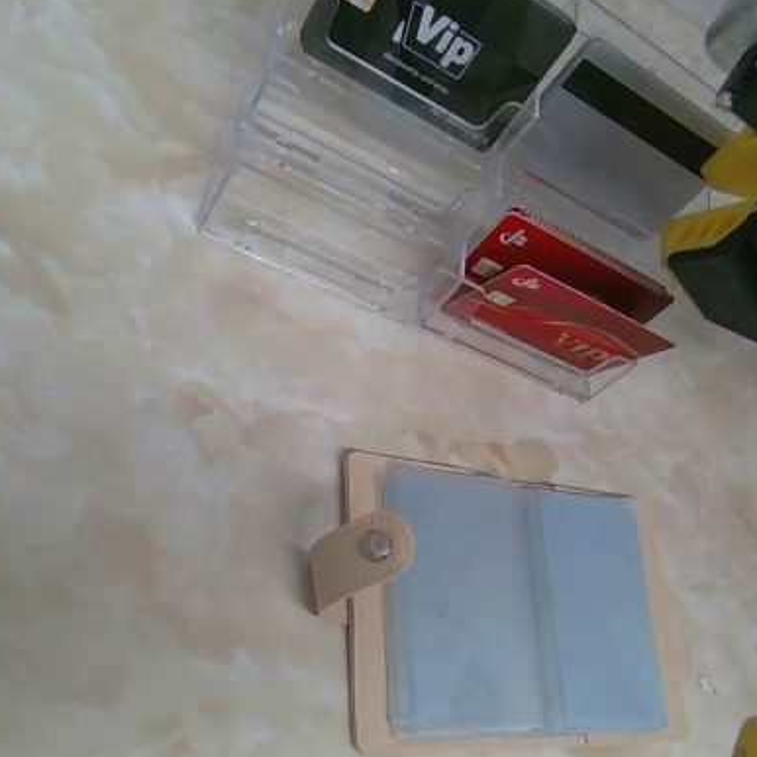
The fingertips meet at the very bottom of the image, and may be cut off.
depth of the red card located at 522,240: 11.9 inches
end effector approach offset of the black card located at 457,57: 9.8 inches
the red card located at 522,240 height off gripper centerline, wrist view: 0.8 inches up
tool-frame planar fingertip move to the black card located at 457,57: 1.6 inches right, 3.3 inches up
the red card located at 522,240 offset from gripper (L/R): 2.7 inches right
